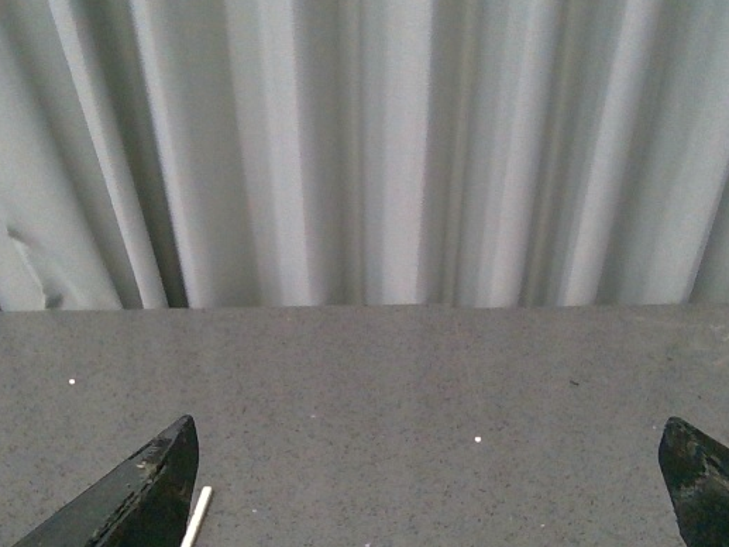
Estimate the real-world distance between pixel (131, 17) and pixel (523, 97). 40 centimeters
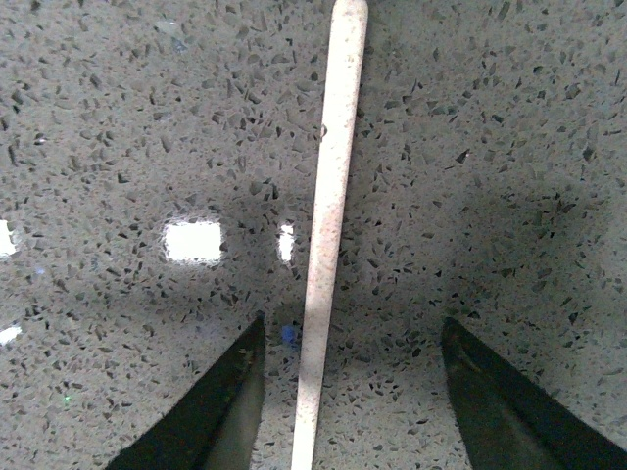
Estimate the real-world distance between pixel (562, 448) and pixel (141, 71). 11 centimeters
